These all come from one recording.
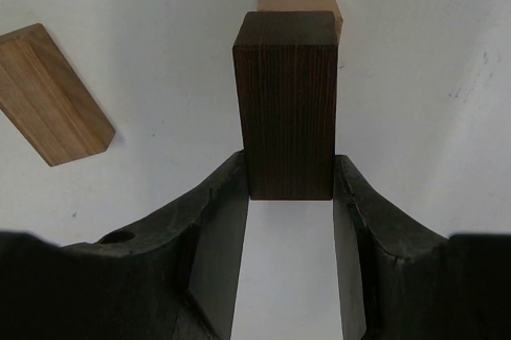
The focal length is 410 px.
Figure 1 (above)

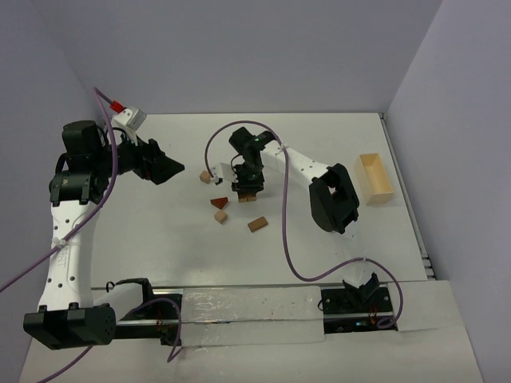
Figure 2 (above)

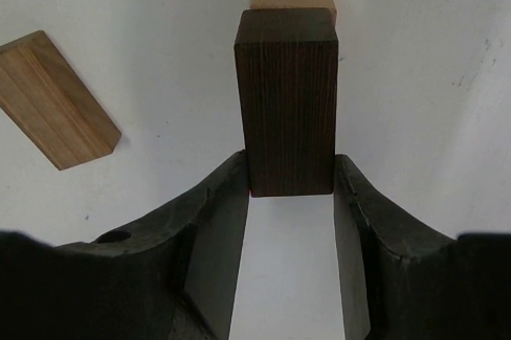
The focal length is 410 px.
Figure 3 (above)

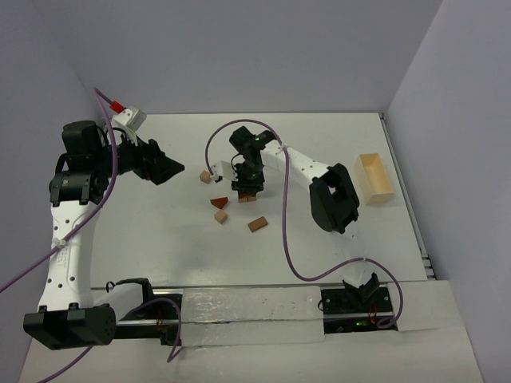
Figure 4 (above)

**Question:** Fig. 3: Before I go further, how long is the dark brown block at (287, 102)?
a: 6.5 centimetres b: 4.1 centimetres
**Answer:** a

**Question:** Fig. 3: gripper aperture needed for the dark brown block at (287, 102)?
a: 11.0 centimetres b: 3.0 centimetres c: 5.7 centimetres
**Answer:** b

